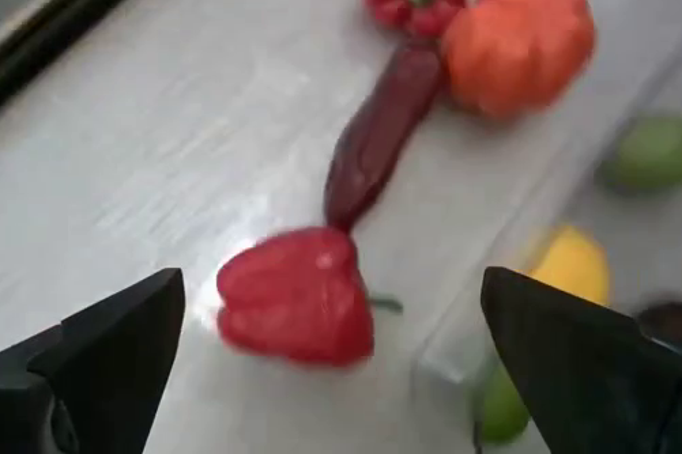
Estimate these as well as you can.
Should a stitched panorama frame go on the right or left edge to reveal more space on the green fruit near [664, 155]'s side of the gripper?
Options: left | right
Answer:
right
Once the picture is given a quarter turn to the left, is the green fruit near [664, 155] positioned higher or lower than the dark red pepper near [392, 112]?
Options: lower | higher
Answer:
higher
